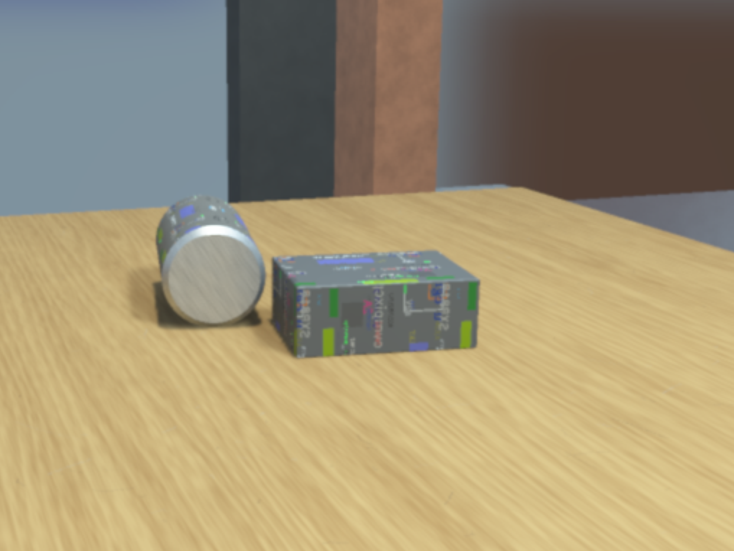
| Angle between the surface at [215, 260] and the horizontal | 90° |
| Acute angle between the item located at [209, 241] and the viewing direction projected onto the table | 12° |
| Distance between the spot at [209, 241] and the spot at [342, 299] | 10.0 cm |
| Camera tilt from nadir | 76° |
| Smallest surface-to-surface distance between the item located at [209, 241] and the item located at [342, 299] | 0.5 cm |
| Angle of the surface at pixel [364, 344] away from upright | 0° |
